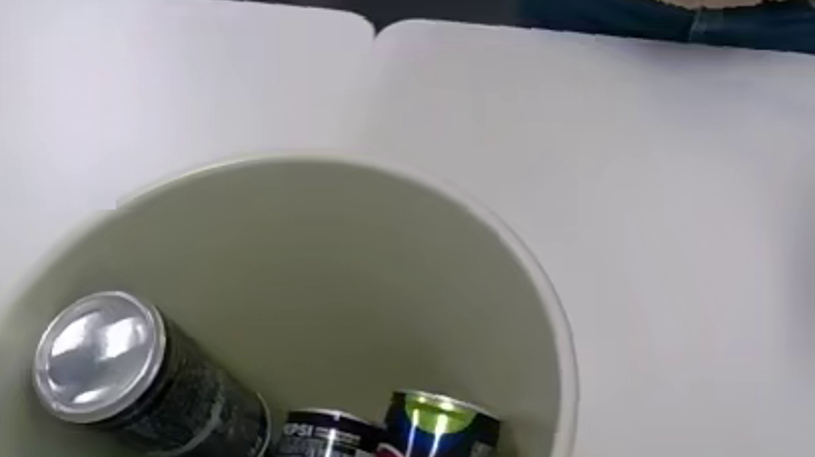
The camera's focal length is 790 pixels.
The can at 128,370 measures 46mm across.
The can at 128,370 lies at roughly 283mm from the camera.
